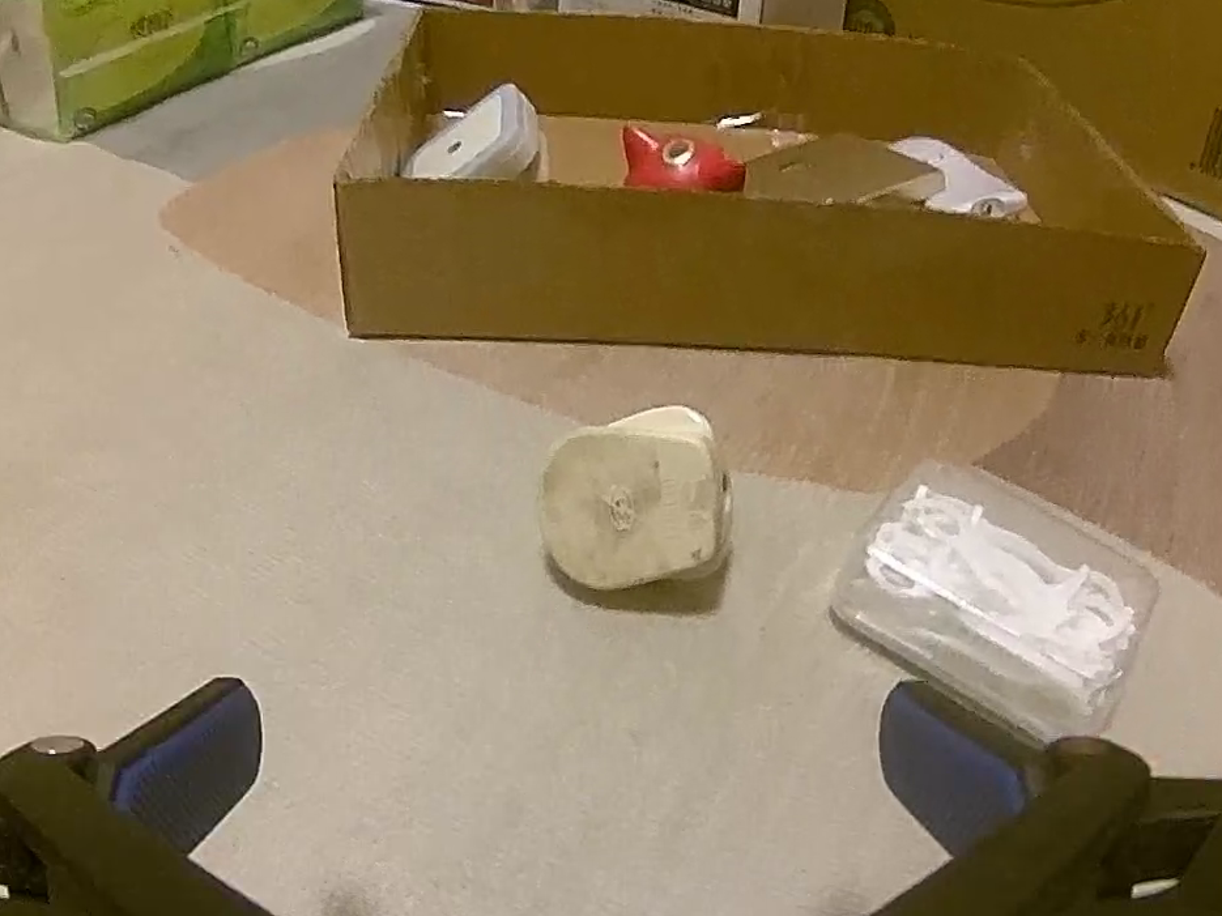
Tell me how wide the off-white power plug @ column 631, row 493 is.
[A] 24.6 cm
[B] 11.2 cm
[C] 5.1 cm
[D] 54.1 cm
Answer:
C
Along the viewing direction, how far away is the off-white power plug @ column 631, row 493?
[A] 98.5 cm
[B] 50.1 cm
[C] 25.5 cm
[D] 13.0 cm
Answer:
C
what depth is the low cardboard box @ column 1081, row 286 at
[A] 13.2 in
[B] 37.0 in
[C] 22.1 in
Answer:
A
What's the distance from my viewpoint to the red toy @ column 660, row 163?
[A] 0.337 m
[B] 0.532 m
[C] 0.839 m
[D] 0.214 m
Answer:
A
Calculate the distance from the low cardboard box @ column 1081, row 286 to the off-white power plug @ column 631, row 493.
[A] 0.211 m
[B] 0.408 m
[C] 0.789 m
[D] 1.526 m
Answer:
A
